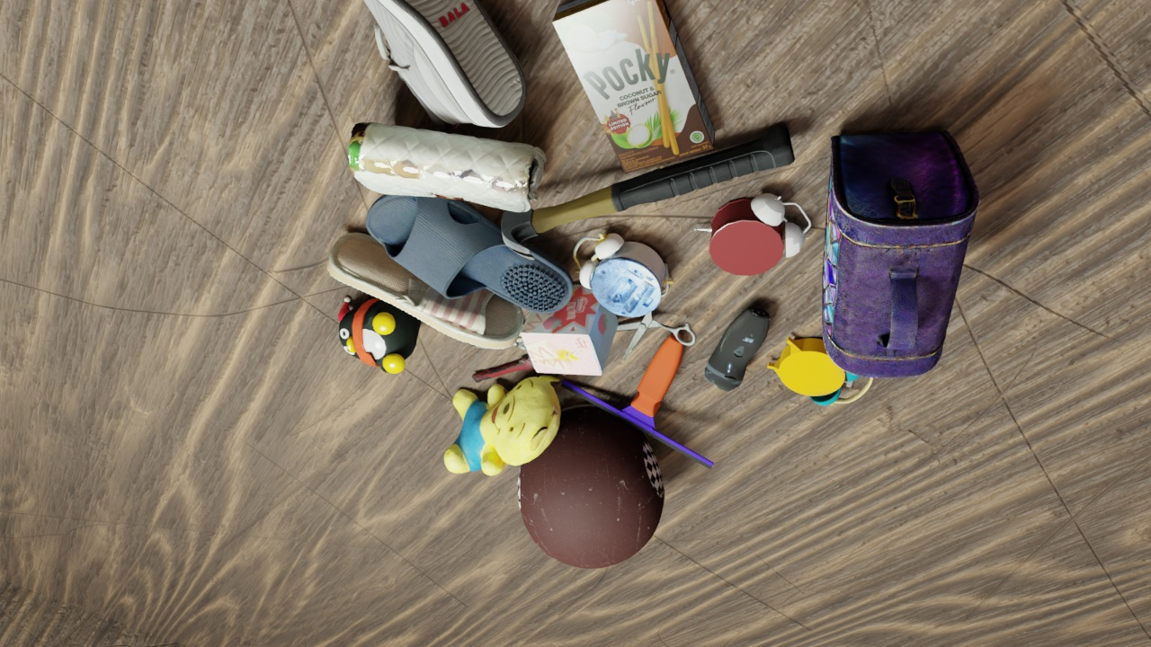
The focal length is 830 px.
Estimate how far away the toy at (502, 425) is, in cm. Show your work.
Opposite edges: (454, 407), (561, 407)
Real size parallel to the image plane ≈ 15.6 cm
Apparent size = 561 − 454 = 107 px
Distance from the camera = focal length × real size / apparent size = 830 × 15.6 / 107 = 121.0 cm
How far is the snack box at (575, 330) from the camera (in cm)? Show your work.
Opposite edges: (522, 330), (617, 330)
Real size parallel to the image plane ≈ 12.3 cm
Apparent size = 617 − 522 = 95 px
Distance from the camera = focal length × real size / apparent size = 830 × 12.3 / 95 = 107.5 cm
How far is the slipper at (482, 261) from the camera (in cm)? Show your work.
Opposite edges: (380, 197), (550, 313)
Real size parallel to the image plane ≈ 24.3 cm
Apparent size = √((550 − 380)² + (313 − 197)²) = 206 px
Distance from the camera = focal length × real size / apparent size = 830 × 24.3 / 206 = 97.9 cm
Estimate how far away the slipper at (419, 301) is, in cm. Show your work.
Opposite edges: (329, 249), (518, 336)
Real size parallel to the image plane ≈ 26.4 cm
Apparent size = √((518 − 329)² + (336 − 249)²) = 208 px
Distance from the camera = focal length × real size / apparent size = 830 × 26.4 / 208 = 105.3 cm
